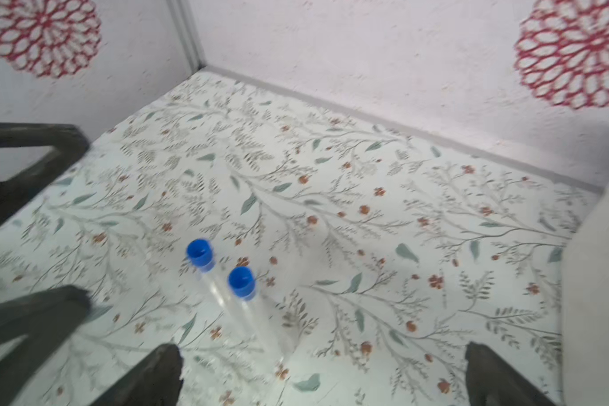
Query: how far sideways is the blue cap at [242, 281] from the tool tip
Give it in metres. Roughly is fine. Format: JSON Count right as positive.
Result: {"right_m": -0.05}
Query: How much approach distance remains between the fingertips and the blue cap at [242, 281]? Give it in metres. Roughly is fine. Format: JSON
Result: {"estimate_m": 0.08}
